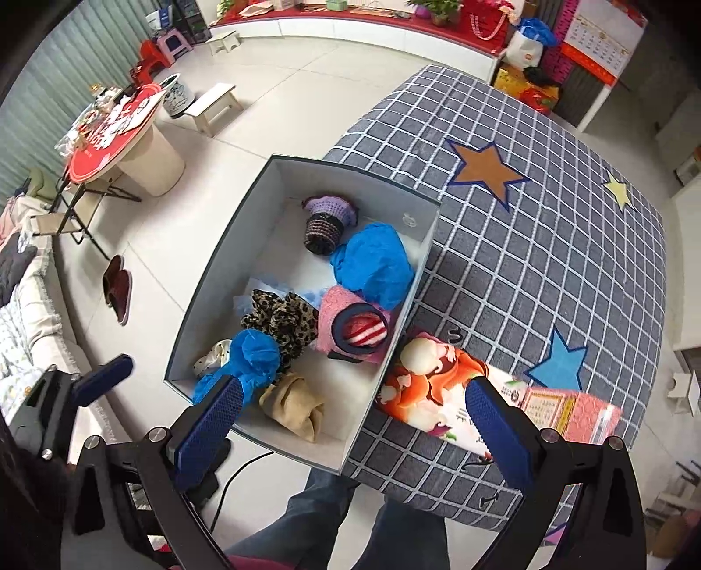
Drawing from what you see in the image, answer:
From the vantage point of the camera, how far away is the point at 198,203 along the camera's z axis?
1.014 meters

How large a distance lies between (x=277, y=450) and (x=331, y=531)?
1.019 ft

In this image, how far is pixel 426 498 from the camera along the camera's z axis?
0.258m

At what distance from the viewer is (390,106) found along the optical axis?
0.391 m

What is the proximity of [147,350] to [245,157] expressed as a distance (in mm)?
962

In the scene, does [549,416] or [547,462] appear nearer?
[547,462]

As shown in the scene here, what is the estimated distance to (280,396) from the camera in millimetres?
261

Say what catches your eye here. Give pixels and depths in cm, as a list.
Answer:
- grey box (210, 280): 25.2 cm
- beige sock (293, 408): 25.2 cm
- stool (215, 104): 104.0 cm
- checked tablecloth (546, 241): 32.9 cm
- leopard scrunchie (279, 319): 25.8 cm
- pink roll (350, 322): 24.2 cm

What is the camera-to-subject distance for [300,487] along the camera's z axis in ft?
2.460

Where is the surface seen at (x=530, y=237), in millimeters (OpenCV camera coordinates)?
(265, -92, 332)

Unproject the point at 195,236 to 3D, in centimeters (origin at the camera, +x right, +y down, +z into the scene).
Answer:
(-65.9, -26.1, 97.3)

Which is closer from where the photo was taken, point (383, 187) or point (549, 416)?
point (549, 416)

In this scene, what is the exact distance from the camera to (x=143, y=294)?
0.926m

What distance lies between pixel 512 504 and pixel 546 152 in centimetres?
60.5

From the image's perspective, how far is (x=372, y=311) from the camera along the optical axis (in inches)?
9.90

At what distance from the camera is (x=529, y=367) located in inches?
11.57

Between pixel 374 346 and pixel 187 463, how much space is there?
0.203 metres

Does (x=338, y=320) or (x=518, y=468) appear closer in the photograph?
(x=518, y=468)
